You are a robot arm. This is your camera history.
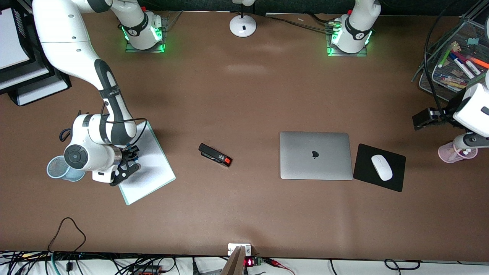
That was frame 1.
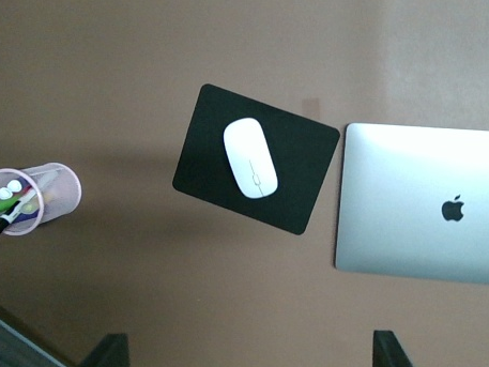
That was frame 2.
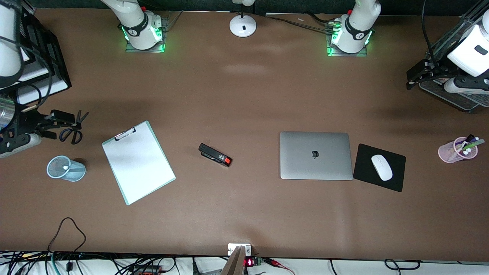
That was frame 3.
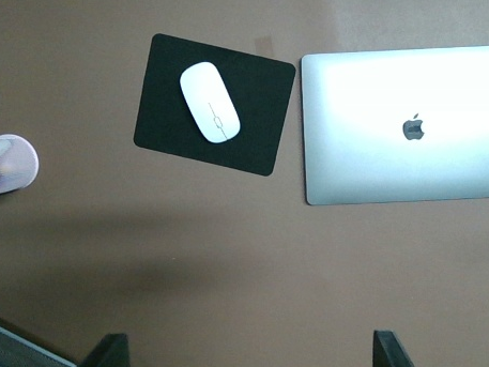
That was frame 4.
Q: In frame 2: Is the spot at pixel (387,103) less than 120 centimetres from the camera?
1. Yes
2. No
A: 1.
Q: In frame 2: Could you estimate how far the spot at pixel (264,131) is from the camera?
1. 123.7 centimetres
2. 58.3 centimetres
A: 2.
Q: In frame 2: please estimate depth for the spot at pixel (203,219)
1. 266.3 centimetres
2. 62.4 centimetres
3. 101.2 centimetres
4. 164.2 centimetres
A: 2.
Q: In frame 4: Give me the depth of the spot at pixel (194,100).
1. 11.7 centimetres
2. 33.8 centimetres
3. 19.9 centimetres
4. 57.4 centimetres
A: 4.
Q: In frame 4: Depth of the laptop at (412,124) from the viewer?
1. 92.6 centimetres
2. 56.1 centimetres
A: 2.
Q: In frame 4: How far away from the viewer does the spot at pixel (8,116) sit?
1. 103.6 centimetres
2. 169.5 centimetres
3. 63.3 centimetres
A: 3.
